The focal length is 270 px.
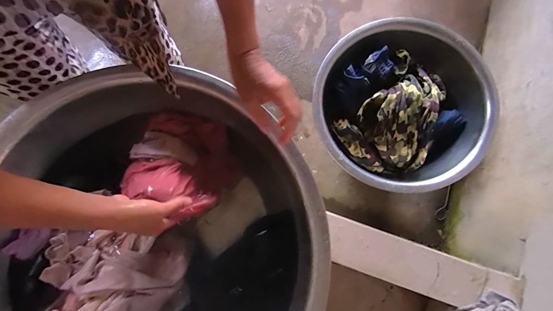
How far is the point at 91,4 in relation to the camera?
22.1 centimetres

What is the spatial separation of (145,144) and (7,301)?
39.6 centimetres

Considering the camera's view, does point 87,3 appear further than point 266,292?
No

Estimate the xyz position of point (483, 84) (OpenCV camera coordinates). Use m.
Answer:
(0.496, -0.169, 0.652)

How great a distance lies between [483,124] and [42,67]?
0.952 metres

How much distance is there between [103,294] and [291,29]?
1.096m

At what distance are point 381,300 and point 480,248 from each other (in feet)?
1.082

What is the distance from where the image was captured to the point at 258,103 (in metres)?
0.407

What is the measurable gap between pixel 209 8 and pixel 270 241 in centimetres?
106.4

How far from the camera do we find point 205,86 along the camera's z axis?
1.619 ft

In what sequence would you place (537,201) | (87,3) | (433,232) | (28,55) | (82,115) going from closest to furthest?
1. (87,3)
2. (28,55)
3. (82,115)
4. (537,201)
5. (433,232)

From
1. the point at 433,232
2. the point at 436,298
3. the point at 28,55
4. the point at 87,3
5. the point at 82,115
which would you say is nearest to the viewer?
the point at 87,3

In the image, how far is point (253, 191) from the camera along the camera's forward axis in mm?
594

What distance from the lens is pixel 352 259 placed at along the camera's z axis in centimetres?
62.0

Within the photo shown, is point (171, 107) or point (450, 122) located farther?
point (450, 122)

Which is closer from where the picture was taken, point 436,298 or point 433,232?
point 436,298

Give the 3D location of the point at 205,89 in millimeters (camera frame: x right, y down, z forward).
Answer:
(-130, -120, 496)

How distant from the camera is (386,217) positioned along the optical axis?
1017 millimetres

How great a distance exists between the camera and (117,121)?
581 millimetres

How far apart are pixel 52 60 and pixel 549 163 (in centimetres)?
116.5

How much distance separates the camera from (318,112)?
0.652 meters

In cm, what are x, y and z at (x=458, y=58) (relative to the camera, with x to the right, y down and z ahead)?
(46.1, -24.5, 69.0)

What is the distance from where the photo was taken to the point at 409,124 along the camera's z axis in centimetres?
62.5
